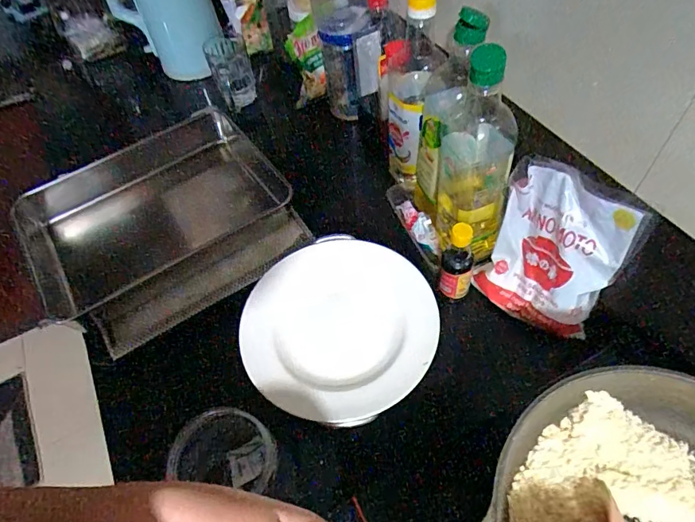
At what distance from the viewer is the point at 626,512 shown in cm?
35.1

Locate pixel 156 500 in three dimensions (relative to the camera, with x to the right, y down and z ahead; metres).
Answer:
(-0.126, 0.158, 0.295)

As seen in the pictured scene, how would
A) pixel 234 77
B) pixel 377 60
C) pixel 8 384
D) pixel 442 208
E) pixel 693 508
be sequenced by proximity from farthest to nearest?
pixel 8 384
pixel 234 77
pixel 377 60
pixel 442 208
pixel 693 508

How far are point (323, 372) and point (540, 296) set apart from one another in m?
0.279

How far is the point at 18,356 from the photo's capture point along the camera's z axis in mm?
1557

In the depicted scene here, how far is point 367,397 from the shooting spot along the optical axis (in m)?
0.444

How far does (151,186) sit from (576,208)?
0.685 meters

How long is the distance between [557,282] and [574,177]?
12.5cm

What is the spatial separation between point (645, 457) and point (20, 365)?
72.30 inches

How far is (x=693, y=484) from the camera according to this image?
1.162 feet

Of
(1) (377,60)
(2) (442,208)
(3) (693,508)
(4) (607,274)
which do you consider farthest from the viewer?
(1) (377,60)

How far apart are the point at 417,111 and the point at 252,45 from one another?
1.953ft

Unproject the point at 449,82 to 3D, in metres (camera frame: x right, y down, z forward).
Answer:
(0.123, -0.215, 0.541)

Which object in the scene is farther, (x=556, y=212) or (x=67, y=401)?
(x=67, y=401)

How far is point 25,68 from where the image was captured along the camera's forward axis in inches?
55.57

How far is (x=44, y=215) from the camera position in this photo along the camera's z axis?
0.733m

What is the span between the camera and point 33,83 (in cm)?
141.3

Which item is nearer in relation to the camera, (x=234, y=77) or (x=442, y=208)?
(x=442, y=208)

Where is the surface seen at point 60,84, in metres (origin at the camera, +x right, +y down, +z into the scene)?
(-0.881, -0.540, 1.374)

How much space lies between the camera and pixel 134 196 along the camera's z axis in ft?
2.622

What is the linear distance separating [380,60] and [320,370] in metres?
0.475

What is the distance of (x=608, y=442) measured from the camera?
37.1 centimetres

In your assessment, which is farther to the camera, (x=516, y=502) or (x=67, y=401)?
(x=67, y=401)
